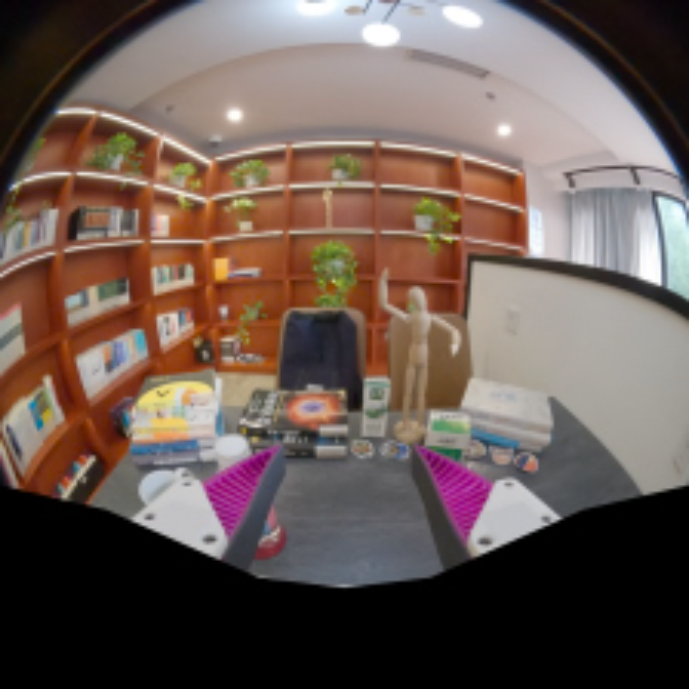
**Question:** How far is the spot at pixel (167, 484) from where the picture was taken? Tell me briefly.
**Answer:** Around 0.29 metres.

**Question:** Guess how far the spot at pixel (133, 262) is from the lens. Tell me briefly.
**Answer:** Its depth is about 1.39 metres.

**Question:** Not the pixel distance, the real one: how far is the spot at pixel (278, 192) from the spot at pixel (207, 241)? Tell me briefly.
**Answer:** I'd say 0.82 metres.

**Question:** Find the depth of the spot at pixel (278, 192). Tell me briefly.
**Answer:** About 2.20 metres from the camera.

